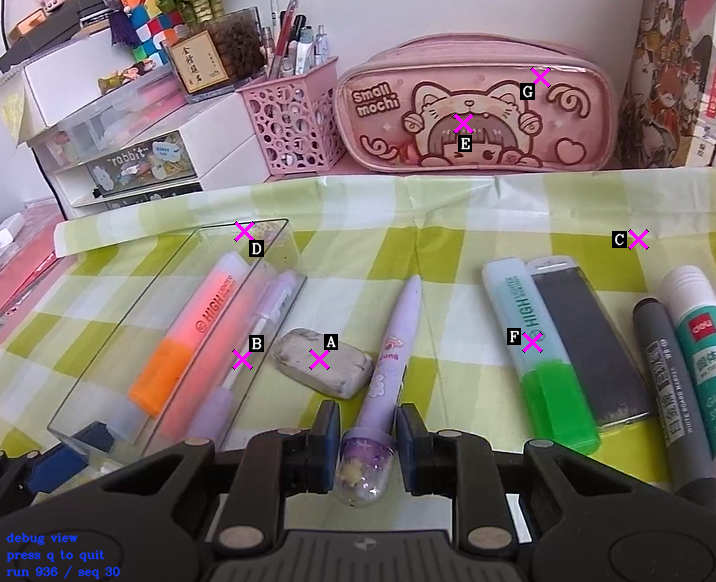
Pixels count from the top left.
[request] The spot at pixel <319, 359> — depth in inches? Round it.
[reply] Around 8 inches.
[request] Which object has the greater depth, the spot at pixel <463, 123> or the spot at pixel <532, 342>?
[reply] The spot at pixel <463, 123>.
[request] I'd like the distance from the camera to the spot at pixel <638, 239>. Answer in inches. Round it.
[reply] Around 9 inches.
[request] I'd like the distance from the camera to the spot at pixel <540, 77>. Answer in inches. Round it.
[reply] Around 10 inches.
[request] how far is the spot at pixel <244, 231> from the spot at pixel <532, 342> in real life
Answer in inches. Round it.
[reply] Around 10 inches.
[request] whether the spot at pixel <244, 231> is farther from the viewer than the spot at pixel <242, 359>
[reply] Yes.
